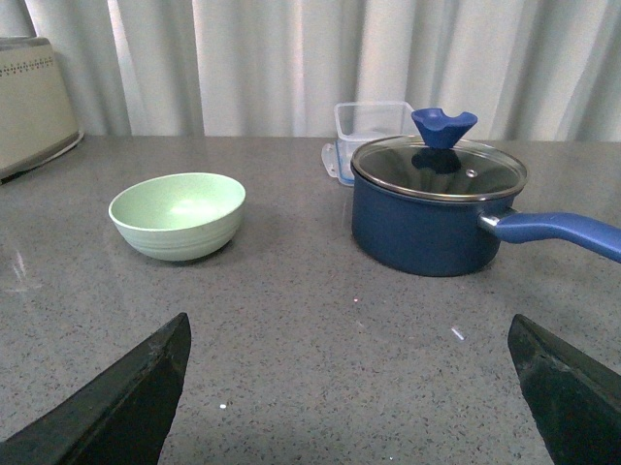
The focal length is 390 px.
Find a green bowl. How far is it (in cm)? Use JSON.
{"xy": [177, 216], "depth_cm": 44.7}
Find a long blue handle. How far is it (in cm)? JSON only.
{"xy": [553, 233], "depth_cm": 28.2}
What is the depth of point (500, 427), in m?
0.240
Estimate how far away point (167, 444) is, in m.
0.232
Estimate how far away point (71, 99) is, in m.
0.730
